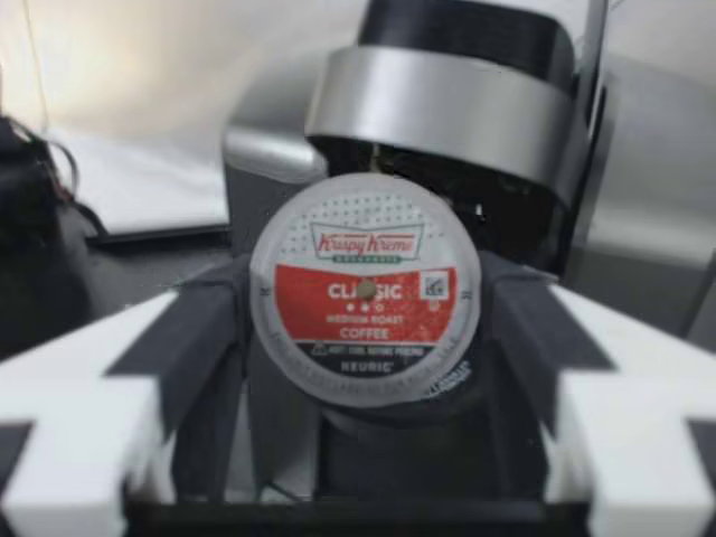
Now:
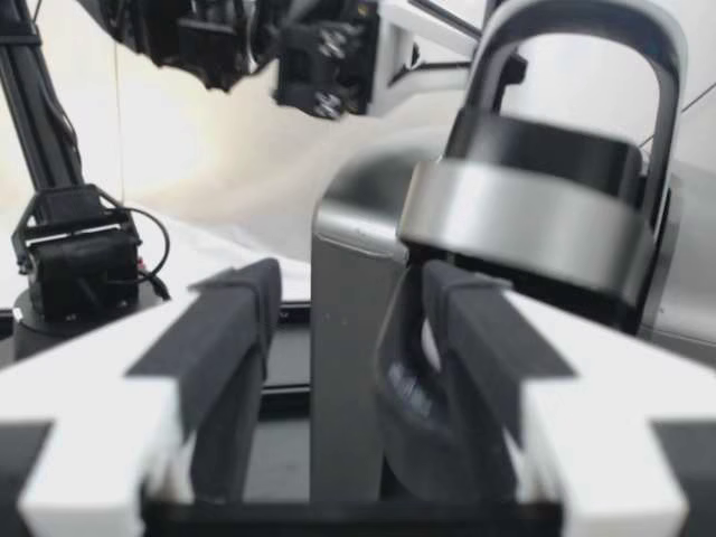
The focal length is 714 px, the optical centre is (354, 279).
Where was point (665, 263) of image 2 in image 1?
[599, 166]
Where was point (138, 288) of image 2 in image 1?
[58, 221]
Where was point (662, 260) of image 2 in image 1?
[597, 162]
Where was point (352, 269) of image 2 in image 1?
[269, 197]
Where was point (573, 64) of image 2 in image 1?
out of view
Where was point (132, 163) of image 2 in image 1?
[51, 84]
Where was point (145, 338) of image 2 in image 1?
on the gripper
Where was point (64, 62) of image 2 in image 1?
out of view
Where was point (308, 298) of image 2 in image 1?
hidden
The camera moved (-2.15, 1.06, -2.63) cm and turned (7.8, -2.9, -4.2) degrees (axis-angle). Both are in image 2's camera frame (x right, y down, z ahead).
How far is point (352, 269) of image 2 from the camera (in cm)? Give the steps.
Match in image 1: (269, 197)
Lens distortion: small
Corrected for the turn = (269, 197) rotated by (-7.8, 2.9, 4.2) degrees = (309, 290)
Parallax in x = 309 - 352 = -43 px
Pixels from centre = 309 - 354 = -45 px
Depth = (focal length * move right - pixels from centre * move ahead) / parallax = (714 * (-2.15) - (-45) * (-2.63)) / (-43) = (-1535.1 - 118.35) / (-43) = -1653.45 / (-43) = 38.5 cm
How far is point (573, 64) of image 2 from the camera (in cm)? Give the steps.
Match in image 1: out of view, so can't triangulate
Estimated depth ≈ 81.4 cm
